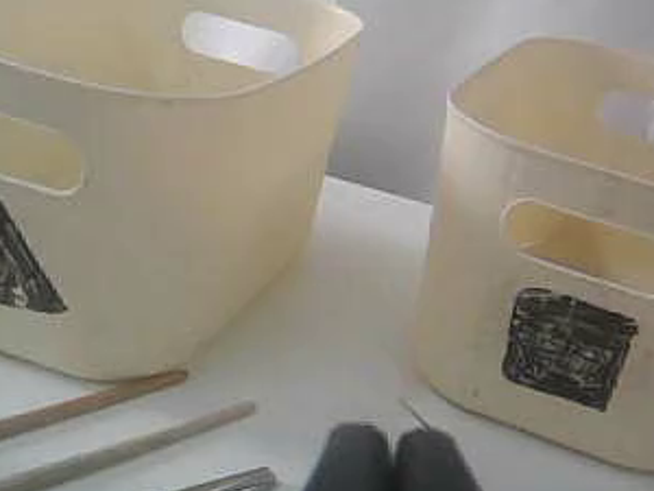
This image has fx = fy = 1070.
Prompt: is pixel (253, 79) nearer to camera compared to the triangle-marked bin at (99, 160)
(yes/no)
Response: No

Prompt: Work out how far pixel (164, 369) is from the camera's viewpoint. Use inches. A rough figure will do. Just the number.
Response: 21

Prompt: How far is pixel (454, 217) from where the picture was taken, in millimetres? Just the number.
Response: 515

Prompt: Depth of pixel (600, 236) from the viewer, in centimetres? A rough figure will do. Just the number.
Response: 52

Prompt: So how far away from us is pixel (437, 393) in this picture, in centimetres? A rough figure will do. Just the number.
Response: 57

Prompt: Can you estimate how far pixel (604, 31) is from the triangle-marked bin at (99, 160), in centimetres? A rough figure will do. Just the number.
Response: 44

